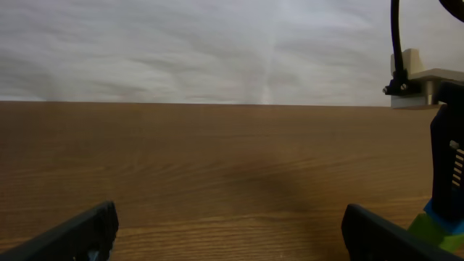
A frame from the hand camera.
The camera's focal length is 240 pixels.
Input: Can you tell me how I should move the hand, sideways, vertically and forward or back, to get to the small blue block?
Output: right by 193 millimeters, down by 95 millimeters and forward by 92 millimeters
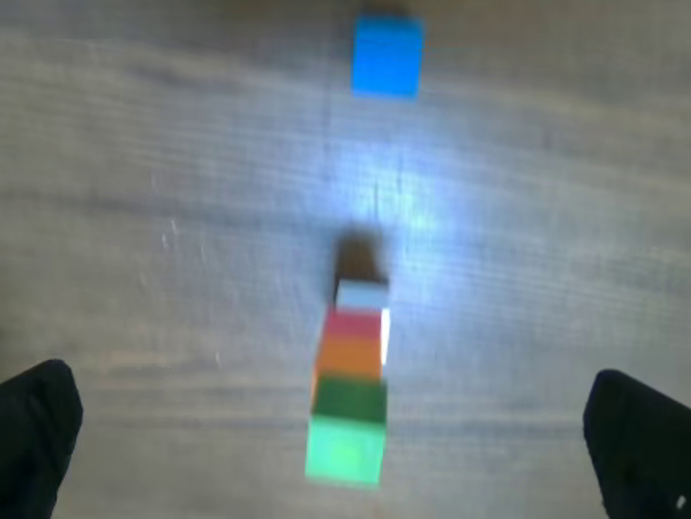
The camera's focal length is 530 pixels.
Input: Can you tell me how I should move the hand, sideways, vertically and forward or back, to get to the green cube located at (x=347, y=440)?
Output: right by 5 millimeters, down by 77 millimeters and forward by 55 millimeters
